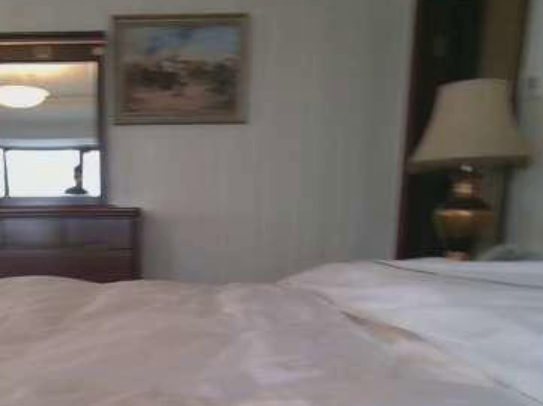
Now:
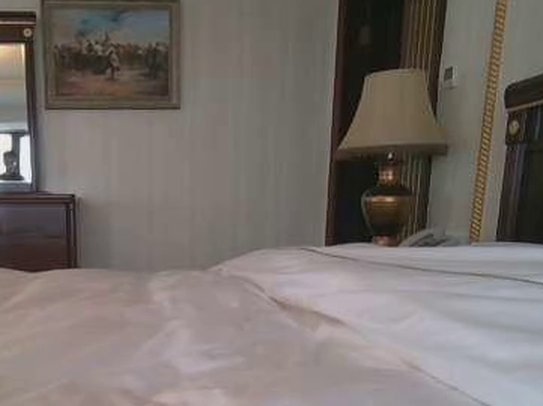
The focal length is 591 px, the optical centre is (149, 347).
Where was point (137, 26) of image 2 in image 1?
[206, 42]
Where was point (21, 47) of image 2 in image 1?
[92, 65]
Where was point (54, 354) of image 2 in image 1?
[132, 361]
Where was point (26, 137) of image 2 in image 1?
[94, 152]
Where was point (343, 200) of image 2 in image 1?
[414, 213]
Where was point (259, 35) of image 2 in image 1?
[328, 48]
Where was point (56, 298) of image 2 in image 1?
[128, 308]
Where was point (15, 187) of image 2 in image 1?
[82, 200]
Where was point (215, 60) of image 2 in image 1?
[283, 74]
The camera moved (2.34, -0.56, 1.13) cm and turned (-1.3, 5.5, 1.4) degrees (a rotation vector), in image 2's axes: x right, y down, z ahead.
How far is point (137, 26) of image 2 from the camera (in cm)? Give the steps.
Same point in image 1: (206, 42)
Lens distortion: small
Corrected for the turn = (206, 42) rotated by (1.3, -5.5, -1.4) degrees = (142, 25)
Disparity in x = 142 − 137 = 5 px, too small to triangulate
Estimated depth ≈ 343.0 cm
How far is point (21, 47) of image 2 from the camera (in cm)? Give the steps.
Same point in image 1: (92, 65)
Lens distortion: small
Corrected for the turn = (92, 65) rotated by (1.3, -5.5, -1.4) degrees = (26, 46)
Disparity in x = 26 − 21 = 5 px, too small to triangulate
Estimated depth ≈ 338.0 cm
